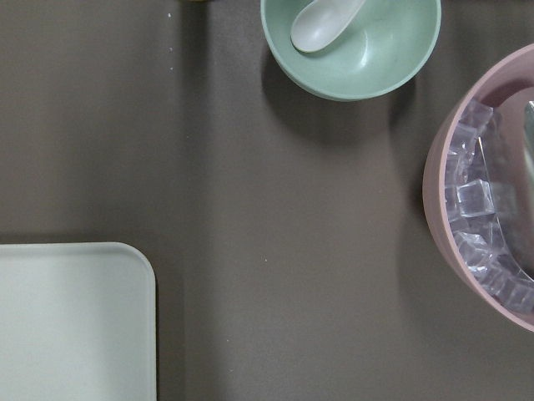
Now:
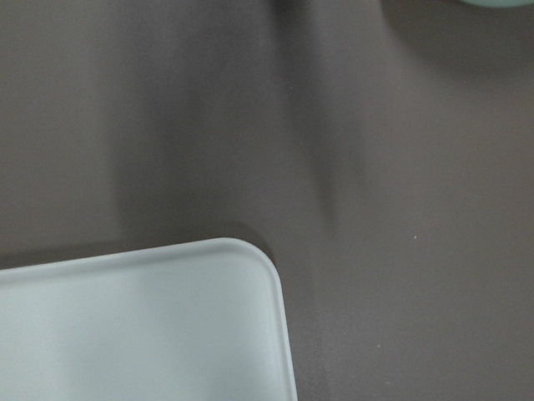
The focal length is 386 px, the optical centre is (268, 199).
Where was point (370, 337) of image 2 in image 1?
[222, 332]
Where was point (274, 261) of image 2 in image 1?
[156, 264]
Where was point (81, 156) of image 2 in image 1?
[22, 167]
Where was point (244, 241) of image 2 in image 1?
[132, 246]
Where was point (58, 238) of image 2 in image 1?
out of view
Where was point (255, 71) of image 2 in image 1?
[162, 121]
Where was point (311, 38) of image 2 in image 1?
[207, 103]
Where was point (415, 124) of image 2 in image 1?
[275, 175]
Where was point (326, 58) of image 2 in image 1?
[216, 119]
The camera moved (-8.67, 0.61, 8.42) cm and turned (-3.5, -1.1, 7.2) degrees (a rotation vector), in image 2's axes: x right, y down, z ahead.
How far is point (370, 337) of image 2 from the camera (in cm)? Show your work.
In image 1: (222, 332)
Lens distortion: small
Without the rotation = (222, 332) rotated by (3.5, 1.1, -7.2) degrees = (245, 310)
Shift in x = 245 - 370 = -125 px
Pixels from centre = 245 - 268 = -23 px
Depth = (focal length × move right - pixels from centre × move ahead) / shift = (386 × (-8.67) - (-23) × 8.42) / (-125) = (-3346.62 - (-193.66)) / (-125) = -3152.96 / (-125) = 25.2 cm
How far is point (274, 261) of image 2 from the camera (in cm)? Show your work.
In image 1: (156, 264)
Lens distortion: small
Without the rotation = (156, 264) rotated by (3.5, 1.1, -7.2) degrees = (172, 253)
Shift in x = 172 - 274 = -102 px
Pixels from centre = 172 - 268 = -96 px
Depth = (focal length × move right - pixels from centre × move ahead) / shift = (386 × (-8.67) - (-96) × 8.42) / (-102) = (-3346.62 - (-808.32)) / (-102) = -2538.3 / (-102) = 24.9 cm
